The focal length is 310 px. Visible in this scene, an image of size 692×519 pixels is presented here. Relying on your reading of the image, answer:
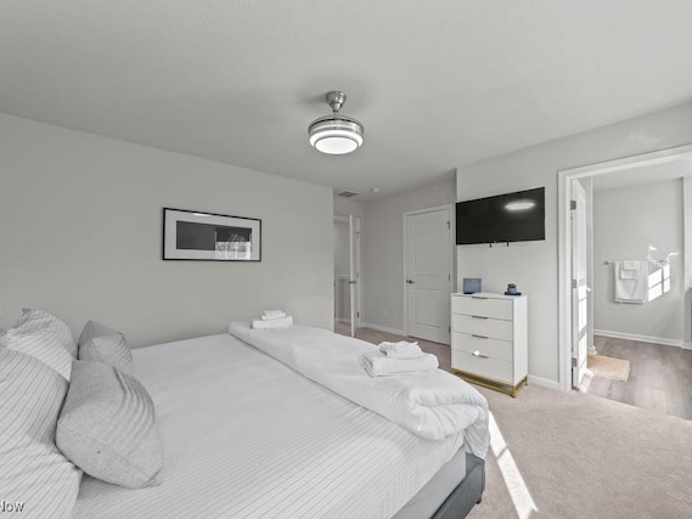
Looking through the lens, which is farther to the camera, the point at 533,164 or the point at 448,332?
the point at 448,332

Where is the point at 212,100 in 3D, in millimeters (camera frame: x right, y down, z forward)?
(-975, -1161, 2230)

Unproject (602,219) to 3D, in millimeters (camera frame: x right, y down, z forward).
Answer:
(4202, -658, 5024)

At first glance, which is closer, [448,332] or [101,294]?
[101,294]

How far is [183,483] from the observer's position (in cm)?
88

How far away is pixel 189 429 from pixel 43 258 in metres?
2.44

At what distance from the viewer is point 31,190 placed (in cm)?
248

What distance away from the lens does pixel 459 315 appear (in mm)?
3286

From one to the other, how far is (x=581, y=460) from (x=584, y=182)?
314 centimetres

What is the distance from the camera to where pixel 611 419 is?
2.36 metres

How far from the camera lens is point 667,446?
2.02 metres

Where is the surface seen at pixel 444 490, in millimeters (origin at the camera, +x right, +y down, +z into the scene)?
(408, 956, 1268)

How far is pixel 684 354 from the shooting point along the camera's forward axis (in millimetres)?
4056

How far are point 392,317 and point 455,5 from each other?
4.51 meters

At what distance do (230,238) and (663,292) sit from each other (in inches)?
243

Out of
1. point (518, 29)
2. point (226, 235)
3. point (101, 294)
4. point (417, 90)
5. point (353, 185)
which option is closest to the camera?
point (518, 29)

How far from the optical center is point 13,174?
242 centimetres

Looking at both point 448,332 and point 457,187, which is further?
point 448,332

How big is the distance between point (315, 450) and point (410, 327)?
422 cm

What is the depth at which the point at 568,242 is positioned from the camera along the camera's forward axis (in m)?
2.91

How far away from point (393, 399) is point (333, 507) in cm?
44

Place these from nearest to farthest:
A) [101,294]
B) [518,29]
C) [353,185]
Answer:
[518,29] → [101,294] → [353,185]

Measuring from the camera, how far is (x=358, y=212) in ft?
18.9
